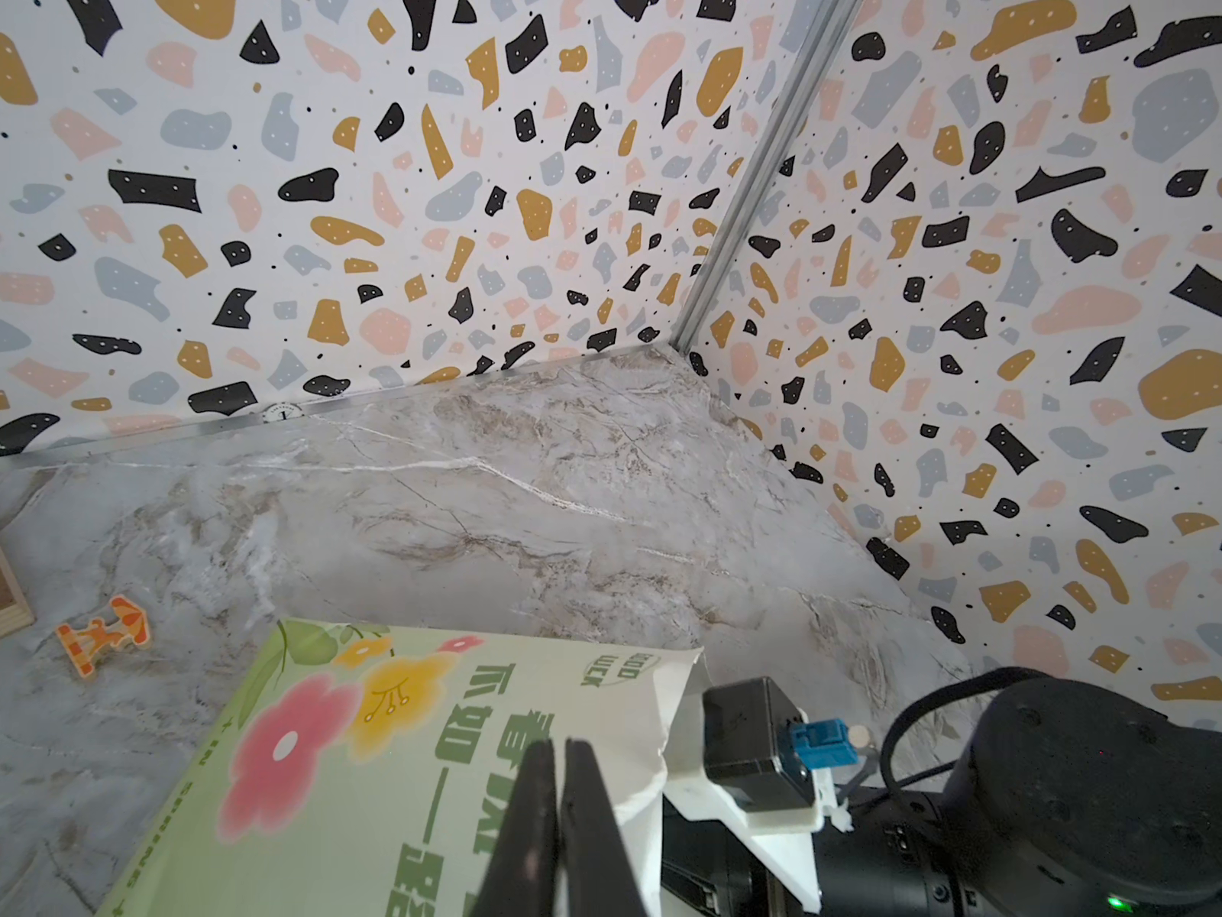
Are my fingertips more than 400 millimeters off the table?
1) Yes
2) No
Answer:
2)
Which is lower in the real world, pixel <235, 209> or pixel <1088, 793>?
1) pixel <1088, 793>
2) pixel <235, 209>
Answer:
2)
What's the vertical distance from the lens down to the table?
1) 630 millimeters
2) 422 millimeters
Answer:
2)
